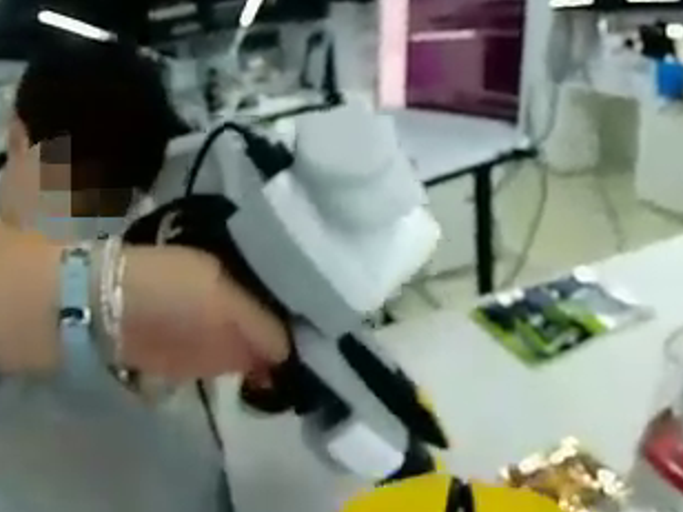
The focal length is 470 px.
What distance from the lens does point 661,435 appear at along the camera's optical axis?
4.84 inches

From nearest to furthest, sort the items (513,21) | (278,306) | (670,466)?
1. (670,466)
2. (278,306)
3. (513,21)

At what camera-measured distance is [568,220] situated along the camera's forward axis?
101.55 inches

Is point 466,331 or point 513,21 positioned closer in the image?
point 466,331

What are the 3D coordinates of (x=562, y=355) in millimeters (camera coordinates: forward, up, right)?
(368, -88, 188)

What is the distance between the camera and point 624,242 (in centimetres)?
220.2

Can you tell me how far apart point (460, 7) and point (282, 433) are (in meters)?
0.585

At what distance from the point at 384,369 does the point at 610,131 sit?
11.324 ft

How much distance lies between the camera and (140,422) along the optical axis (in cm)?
29.8

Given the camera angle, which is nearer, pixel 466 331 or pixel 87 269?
pixel 87 269

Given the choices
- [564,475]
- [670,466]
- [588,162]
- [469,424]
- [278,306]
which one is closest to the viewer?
[670,466]

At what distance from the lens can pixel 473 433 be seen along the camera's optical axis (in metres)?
0.311

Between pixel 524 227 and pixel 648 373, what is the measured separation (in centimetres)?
242.7

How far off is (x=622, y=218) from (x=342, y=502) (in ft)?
9.316

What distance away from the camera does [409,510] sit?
0.084m

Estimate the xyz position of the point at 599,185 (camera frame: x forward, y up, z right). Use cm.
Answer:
(309.3, 54.6, 189.6)

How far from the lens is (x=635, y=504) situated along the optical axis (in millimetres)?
114

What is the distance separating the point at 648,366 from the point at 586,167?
329.6 cm

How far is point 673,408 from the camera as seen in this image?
120 millimetres

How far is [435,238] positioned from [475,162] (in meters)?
0.379

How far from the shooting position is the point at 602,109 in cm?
292.7

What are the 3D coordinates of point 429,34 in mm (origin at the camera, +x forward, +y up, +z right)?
(663, 344, 120)

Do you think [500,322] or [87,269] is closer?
[87,269]
